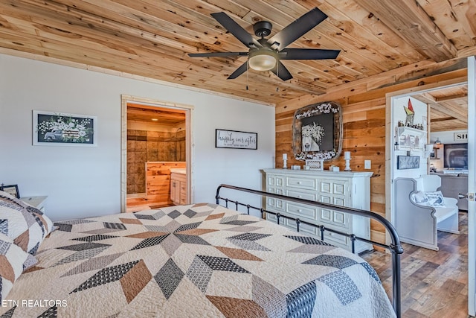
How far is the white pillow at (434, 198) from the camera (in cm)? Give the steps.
Edge pixels: (424, 192), (443, 206)
Actual size ≈ 37.8 cm
Size in pixels = √((443 - 424)² + (206 - 192)²) = 24 px
Focal length ≈ 230 px
Depth = focal length × actual size / size in pixels = 230 × 37.8 / 24 = 362.2 cm
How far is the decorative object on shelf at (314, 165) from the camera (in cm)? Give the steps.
Edge pixels: (305, 164), (323, 165)
Actual size ≈ 30.8 cm
Size in pixels = √((323 - 305)² + (165 - 164)²) = 18 px
Depth = focal length × actual size / size in pixels = 230 × 30.8 / 18 = 393.6 cm
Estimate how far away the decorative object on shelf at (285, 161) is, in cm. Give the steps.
Edge pixels: (284, 153), (284, 168)
Actual size ≈ 28.9 cm
Size in pixels = 168 - 153 = 15 px
Depth = focal length × actual size / size in pixels = 230 × 28.9 / 15 = 443.1 cm
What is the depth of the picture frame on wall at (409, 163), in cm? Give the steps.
Edge pixels: (396, 162), (419, 162)
Actual size ≈ 35.7 cm
Size in pixels = 419 - 396 = 23 px
Depth = focal length × actual size / size in pixels = 230 × 35.7 / 23 = 357.0 cm
